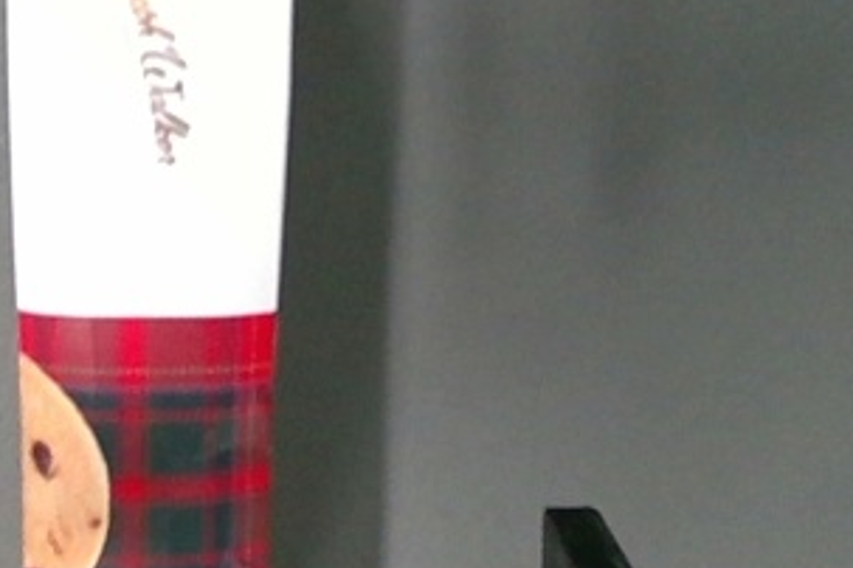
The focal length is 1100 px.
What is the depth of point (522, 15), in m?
0.23
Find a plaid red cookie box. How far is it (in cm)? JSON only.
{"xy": [150, 234], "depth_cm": 14.7}
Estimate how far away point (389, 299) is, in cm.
24.0
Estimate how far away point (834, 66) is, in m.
0.24
